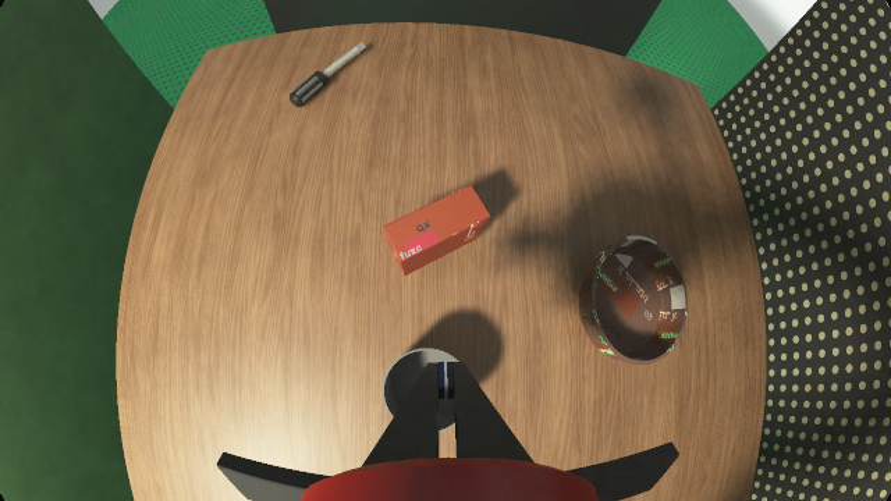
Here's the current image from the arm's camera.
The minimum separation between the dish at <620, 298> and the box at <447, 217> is 9 centimeters.
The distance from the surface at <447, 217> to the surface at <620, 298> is 16 centimeters.
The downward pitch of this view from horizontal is 74 degrees.
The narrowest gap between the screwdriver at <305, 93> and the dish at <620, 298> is 30 centimeters.
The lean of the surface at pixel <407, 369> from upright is 90 degrees.
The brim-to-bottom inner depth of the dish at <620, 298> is 3 centimeters.
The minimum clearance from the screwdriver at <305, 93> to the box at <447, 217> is 17 centimeters.
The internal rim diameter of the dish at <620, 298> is 10 centimeters.
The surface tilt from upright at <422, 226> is 90 degrees.
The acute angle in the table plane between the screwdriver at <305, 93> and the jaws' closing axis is 54 degrees.
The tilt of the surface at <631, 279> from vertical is 90 degrees.
